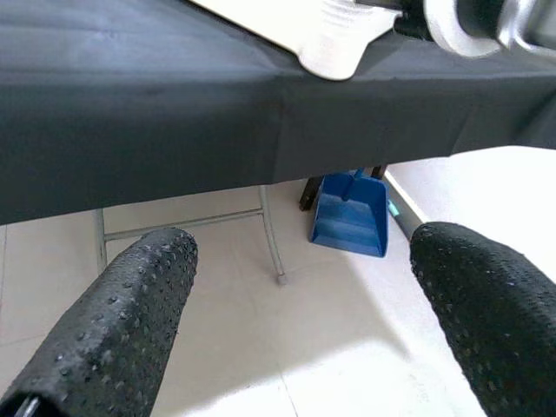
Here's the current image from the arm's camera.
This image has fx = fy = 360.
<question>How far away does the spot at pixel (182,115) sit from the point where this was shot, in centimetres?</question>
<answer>27.3 cm</answer>
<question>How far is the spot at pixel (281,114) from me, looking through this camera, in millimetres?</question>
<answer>312 mm</answer>
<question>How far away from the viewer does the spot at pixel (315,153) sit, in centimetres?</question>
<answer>36.1 cm</answer>
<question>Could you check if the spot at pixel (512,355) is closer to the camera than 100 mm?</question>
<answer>yep</answer>
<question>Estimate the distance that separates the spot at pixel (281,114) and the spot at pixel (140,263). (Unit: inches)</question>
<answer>10.1 in</answer>
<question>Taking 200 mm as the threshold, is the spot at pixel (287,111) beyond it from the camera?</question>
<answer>yep</answer>
